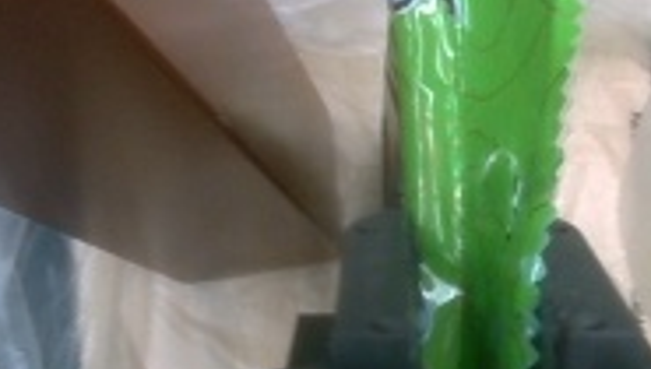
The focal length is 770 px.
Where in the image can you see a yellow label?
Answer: I don't see a yellow label.
Where in the image can you see the green packet?
Answer: (480, 152)
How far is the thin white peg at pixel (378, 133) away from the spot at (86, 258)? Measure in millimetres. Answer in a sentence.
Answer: I can't find the thin white peg in this picture.
